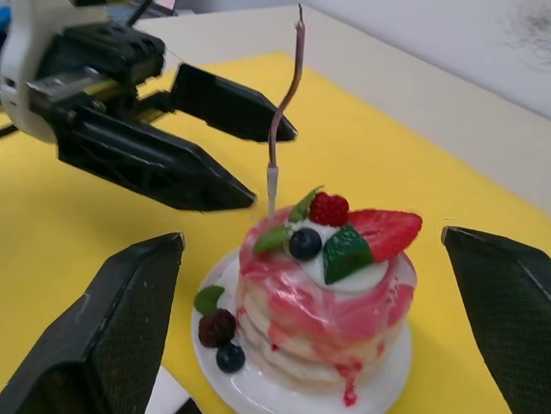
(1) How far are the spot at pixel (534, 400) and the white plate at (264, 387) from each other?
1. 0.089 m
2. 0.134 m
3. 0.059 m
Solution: 2
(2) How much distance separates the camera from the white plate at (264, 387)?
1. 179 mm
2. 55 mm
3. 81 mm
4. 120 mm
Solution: 1
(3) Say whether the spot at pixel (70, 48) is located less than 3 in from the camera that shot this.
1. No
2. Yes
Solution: 1
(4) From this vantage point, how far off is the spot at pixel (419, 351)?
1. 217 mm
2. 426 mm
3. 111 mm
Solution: 1
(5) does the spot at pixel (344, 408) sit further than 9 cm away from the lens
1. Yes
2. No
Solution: 1
